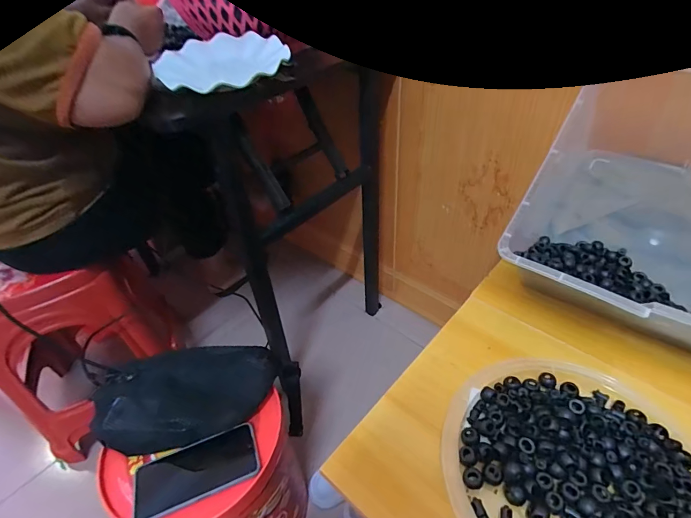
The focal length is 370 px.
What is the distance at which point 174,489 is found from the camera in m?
0.569

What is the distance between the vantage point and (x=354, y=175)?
2.601ft

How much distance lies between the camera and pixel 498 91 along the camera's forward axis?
65.1 cm

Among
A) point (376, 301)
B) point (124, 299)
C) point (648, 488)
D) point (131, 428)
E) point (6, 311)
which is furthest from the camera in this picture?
point (376, 301)

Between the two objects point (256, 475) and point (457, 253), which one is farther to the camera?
point (457, 253)

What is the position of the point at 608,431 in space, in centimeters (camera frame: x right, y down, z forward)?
(25.3, 16.6, 35.5)

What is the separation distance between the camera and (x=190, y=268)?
3.802 ft

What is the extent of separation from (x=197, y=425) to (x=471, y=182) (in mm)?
663

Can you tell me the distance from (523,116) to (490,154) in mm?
88

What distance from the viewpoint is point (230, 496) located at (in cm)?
49.1

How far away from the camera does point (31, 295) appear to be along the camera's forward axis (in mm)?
691

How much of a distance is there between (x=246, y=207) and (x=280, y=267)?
2.214 feet

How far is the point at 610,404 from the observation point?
1.276 ft

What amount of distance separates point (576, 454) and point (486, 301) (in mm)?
217

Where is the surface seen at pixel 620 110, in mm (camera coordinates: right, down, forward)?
(394, -213, 528)

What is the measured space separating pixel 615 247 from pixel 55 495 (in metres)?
1.368

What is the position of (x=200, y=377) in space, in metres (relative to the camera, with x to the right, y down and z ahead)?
(-0.216, 0.177, 0.550)

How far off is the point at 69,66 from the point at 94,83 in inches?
1.08

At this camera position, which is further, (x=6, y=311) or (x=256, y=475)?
(x=6, y=311)

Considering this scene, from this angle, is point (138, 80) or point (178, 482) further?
point (178, 482)

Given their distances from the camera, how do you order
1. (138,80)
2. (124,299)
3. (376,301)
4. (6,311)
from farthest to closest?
(376,301) → (124,299) → (6,311) → (138,80)

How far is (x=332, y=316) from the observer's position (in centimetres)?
115.6

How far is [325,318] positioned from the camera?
114.8 centimetres
